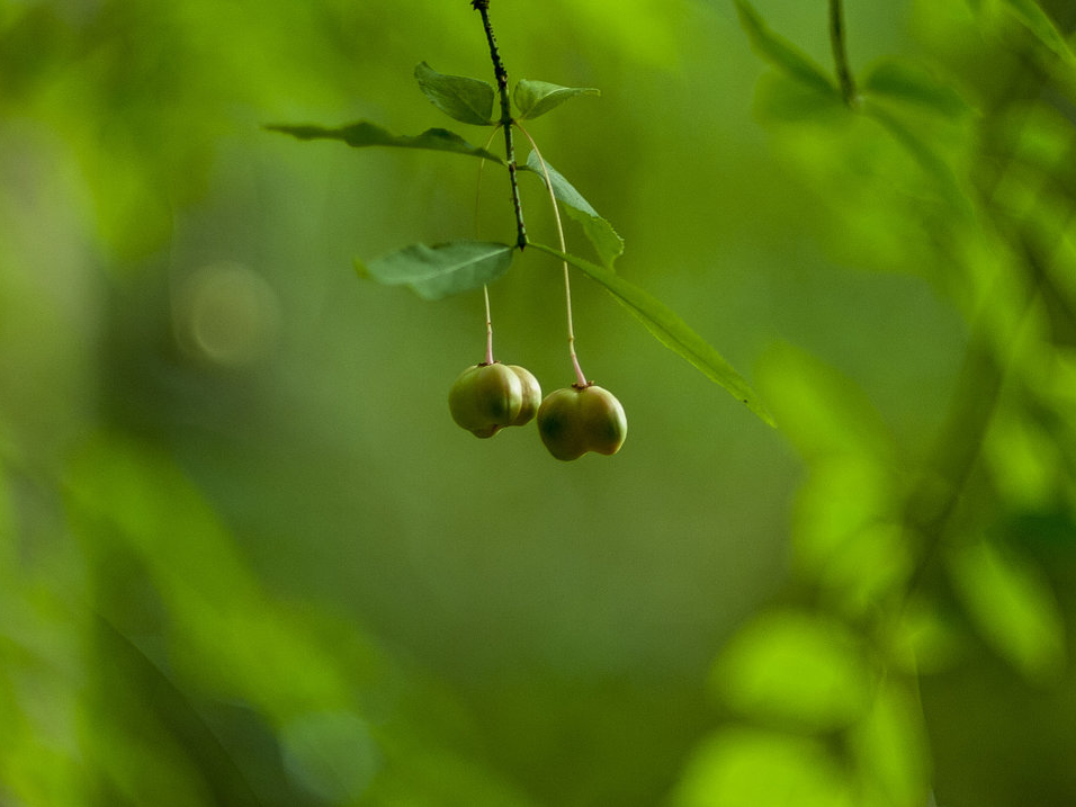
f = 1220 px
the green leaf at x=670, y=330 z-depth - 14.1 centimeters
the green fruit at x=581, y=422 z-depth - 17.5 centimeters
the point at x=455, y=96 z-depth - 15.3 centimeters
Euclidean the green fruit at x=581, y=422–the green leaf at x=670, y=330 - 3.8 centimeters
